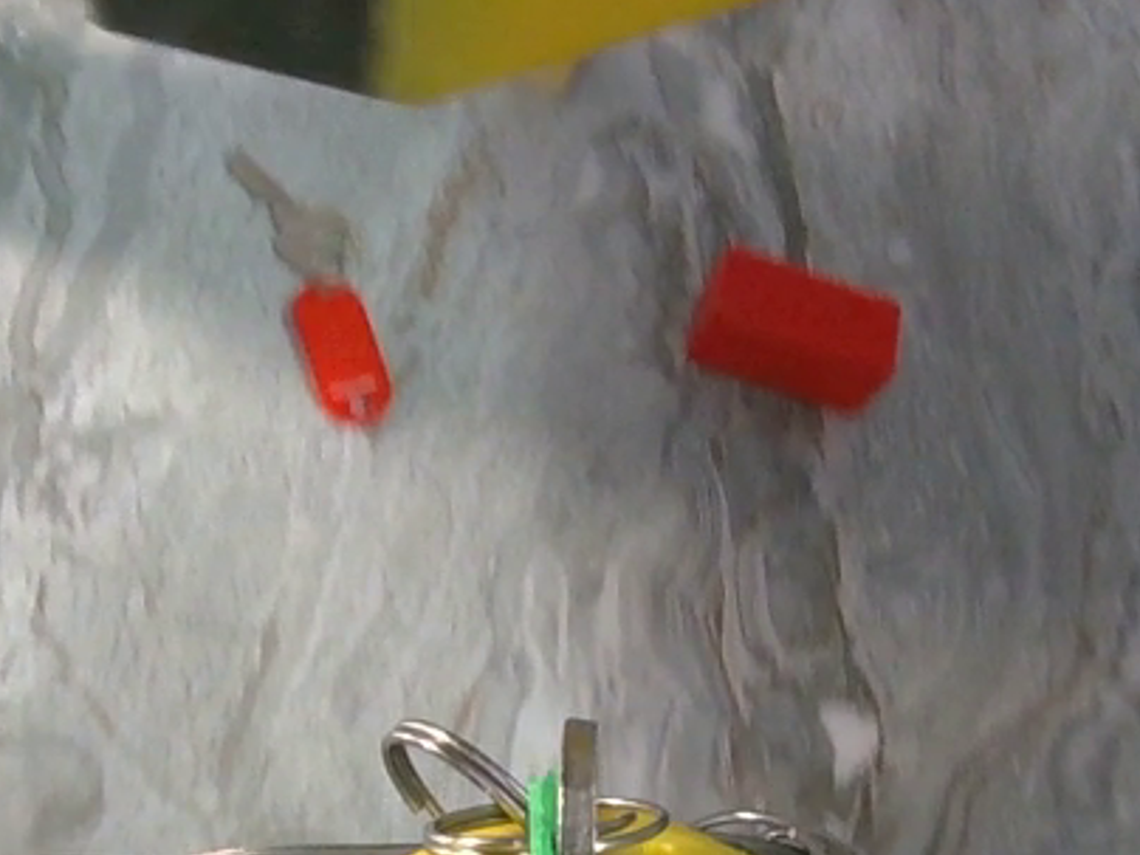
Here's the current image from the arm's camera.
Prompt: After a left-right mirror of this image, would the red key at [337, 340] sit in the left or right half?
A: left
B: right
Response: B

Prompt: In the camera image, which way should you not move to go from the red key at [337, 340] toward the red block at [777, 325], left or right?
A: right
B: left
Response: B

